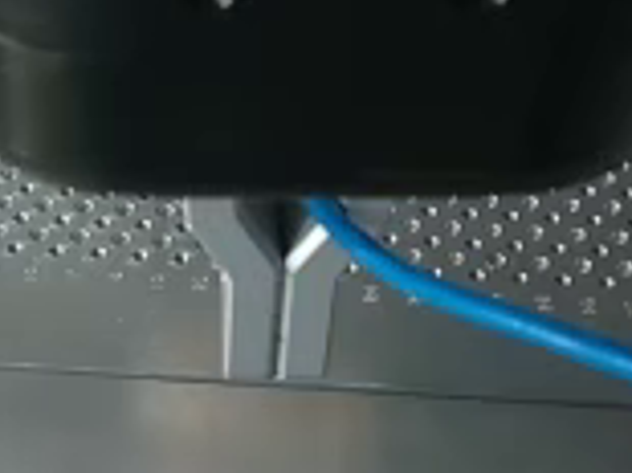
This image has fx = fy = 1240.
From the lens, the spot at [369, 385] is about 54.4 cm away.
The camera sees the spot at [22, 470] at a depth of 49.6 cm.
Ranking the spot at [226, 422] and the spot at [46, 197] by depth, the farther comes out as the spot at [46, 197].
In this image, the depth of the spot at [560, 360] is roughly 56.4 cm.
The camera is separated from the spot at [581, 258] by 60.9 cm.
